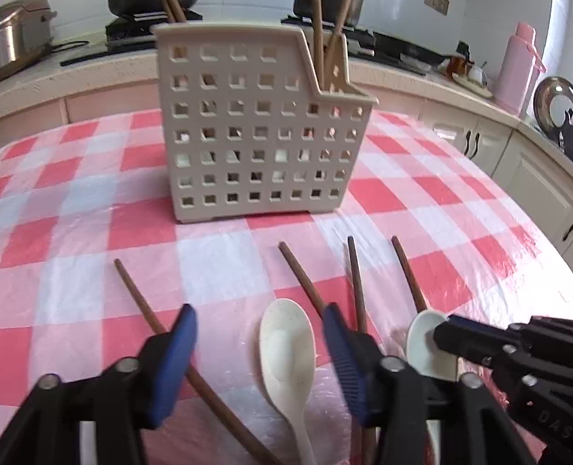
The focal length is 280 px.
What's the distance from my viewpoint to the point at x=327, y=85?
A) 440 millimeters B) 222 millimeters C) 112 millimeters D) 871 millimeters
B) 222 millimeters
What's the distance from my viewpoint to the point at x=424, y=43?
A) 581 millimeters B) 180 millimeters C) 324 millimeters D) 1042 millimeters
D) 1042 millimeters
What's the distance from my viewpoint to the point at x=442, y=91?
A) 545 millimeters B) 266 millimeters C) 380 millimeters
A) 545 millimeters
